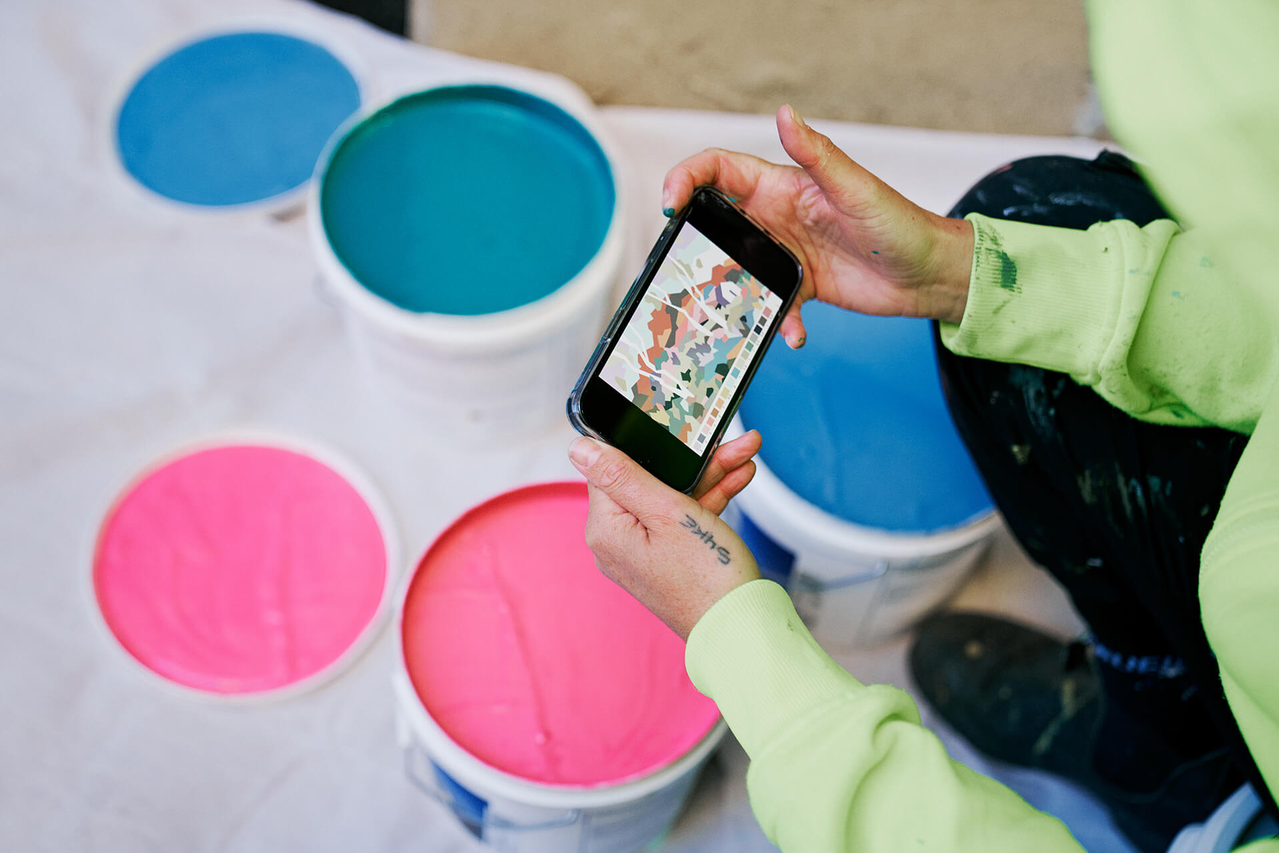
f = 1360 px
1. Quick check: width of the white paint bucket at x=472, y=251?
From the image, the width of the white paint bucket at x=472, y=251 is estimated at 29.0 cm.
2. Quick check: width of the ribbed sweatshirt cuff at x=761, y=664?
From the image, the width of the ribbed sweatshirt cuff at x=761, y=664 is estimated at 8.0 cm.
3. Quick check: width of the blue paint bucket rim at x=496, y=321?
From the image, the width of the blue paint bucket rim at x=496, y=321 is estimated at 24.1 cm.
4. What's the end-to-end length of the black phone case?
The estimate for the length of the black phone case is 16.8 cm.
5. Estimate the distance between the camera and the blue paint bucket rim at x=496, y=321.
The blue paint bucket rim at x=496, y=321 is at a depth of 106.4 cm.
